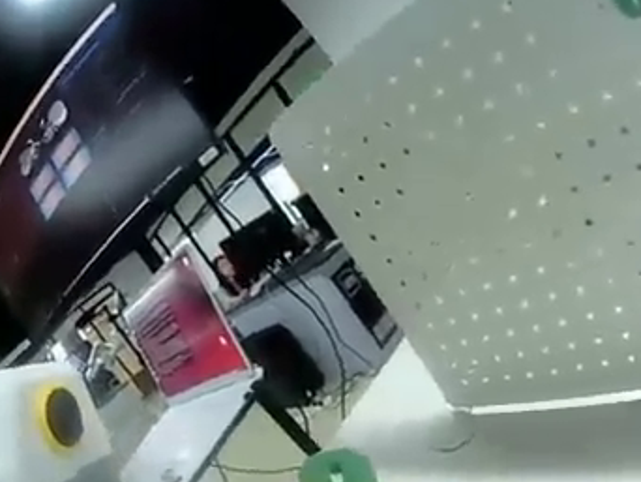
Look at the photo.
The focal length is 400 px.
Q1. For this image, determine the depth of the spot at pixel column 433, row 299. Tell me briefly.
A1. 35.2 centimeters from the camera.

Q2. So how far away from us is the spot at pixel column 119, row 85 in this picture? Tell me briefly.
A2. Maybe 52.9 centimeters.

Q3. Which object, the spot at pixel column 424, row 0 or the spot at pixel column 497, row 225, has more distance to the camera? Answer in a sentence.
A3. The farther one is the spot at pixel column 497, row 225.

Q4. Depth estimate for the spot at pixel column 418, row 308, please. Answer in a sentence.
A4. The depth is 36.9 centimeters.

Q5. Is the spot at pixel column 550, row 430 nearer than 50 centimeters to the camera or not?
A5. Yes

